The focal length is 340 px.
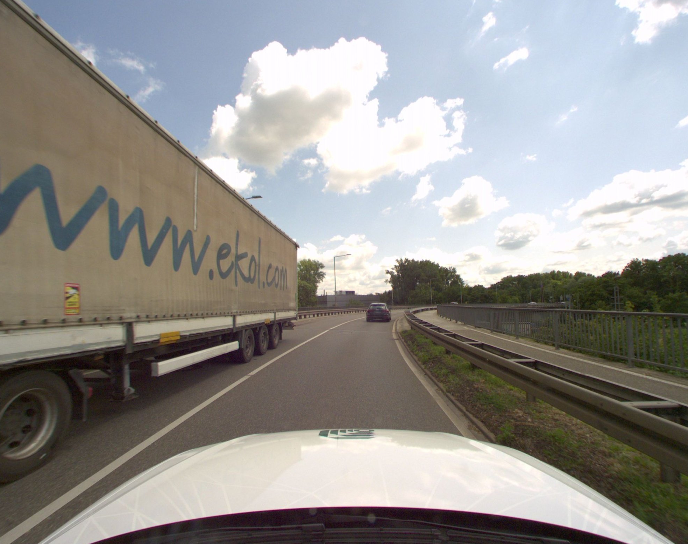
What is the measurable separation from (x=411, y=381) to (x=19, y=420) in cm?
566

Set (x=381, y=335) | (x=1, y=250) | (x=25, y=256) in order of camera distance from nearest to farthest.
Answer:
(x=1, y=250) → (x=25, y=256) → (x=381, y=335)

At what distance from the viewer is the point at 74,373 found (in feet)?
11.3

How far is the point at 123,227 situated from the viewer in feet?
13.8

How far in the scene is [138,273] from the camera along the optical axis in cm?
442

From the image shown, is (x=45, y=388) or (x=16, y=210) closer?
(x=16, y=210)

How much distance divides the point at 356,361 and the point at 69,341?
6.52m

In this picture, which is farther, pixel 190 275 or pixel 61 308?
pixel 190 275

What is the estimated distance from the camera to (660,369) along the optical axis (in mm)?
5722

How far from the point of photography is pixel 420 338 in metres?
11.8

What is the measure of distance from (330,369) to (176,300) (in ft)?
12.6

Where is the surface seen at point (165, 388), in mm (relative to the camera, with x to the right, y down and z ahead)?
(-2854, 1844, 5303)

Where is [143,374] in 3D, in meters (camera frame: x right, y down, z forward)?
(-3.09, 1.57, 5.12)

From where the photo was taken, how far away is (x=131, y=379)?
15.3 ft

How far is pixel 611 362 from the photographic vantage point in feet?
21.3

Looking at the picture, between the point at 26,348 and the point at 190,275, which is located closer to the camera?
the point at 26,348

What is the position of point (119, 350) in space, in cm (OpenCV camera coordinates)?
(-270, 93, 400)

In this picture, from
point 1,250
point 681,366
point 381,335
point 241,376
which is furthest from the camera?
point 381,335

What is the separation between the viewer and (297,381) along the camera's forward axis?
263 inches

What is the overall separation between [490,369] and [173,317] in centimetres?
482

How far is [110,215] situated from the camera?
4.04m

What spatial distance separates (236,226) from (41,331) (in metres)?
5.12

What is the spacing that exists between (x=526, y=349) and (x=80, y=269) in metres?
9.21
